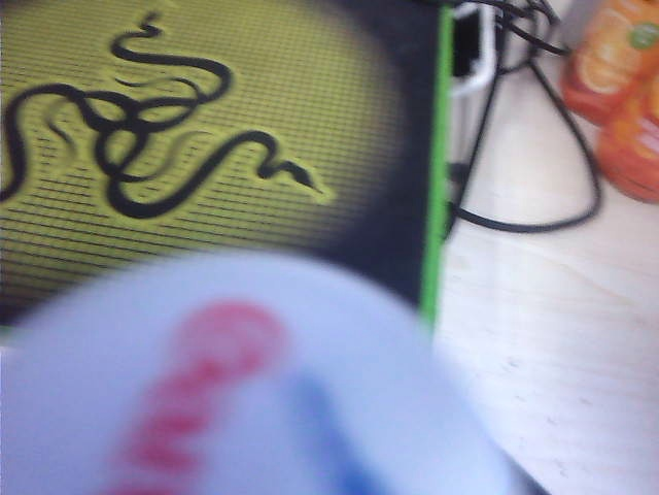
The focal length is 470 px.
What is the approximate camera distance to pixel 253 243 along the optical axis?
6.49 inches

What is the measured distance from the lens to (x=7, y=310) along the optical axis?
0.474 feet

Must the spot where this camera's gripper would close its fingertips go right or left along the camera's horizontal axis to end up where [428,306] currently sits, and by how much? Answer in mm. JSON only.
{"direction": "right", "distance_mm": 40}

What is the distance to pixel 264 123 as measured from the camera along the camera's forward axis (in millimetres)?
198

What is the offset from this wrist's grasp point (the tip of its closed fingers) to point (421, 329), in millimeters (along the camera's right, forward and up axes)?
(37, 57, 10)

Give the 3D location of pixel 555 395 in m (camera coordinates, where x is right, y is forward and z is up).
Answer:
(0.099, 0.211, -0.067)

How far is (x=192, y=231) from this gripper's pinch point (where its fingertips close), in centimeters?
9.2

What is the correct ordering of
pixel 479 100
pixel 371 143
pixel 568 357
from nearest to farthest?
pixel 371 143
pixel 568 357
pixel 479 100

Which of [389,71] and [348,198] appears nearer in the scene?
[348,198]

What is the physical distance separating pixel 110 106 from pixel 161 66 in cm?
3.2

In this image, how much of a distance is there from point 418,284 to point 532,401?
3.72 inches

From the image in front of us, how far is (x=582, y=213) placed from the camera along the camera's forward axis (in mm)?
273

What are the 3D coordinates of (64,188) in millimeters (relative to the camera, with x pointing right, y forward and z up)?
(-99, 171, 21)

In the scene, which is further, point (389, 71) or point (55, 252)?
point (389, 71)

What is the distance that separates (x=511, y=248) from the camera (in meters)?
0.256

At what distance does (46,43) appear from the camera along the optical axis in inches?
8.47

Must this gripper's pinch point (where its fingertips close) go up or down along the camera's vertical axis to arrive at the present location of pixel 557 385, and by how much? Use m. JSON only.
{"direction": "down", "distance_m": 0.026}

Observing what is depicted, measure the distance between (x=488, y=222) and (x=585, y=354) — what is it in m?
0.082

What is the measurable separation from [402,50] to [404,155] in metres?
0.072

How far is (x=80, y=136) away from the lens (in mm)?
186

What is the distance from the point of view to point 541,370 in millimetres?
217

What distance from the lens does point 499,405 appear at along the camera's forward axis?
0.677ft

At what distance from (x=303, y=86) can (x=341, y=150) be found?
0.042 metres

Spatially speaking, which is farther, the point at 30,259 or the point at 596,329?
the point at 596,329

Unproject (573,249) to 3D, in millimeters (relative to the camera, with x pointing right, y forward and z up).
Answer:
(131, 259, -2)

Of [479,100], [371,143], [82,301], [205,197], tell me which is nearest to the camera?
[82,301]

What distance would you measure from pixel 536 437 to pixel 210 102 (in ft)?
0.656
